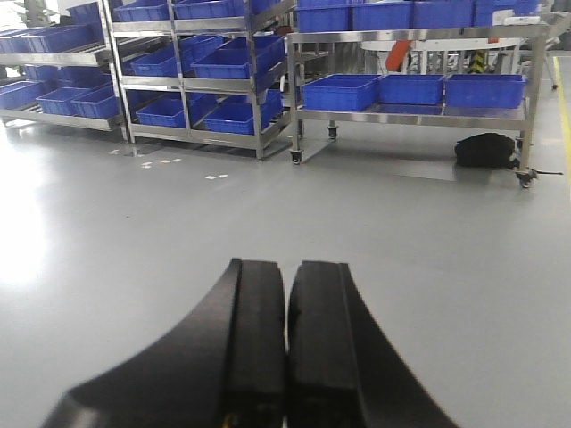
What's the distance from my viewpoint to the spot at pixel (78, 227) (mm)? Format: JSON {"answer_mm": 2222}
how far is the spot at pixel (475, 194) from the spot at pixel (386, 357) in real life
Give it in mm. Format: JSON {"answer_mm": 2492}
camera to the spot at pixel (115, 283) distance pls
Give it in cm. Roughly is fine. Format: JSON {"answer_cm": 174}
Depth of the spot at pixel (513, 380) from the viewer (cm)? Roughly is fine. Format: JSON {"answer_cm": 121}
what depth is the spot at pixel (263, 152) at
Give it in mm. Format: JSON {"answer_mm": 3210}
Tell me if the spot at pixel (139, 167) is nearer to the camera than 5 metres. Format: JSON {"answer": true}
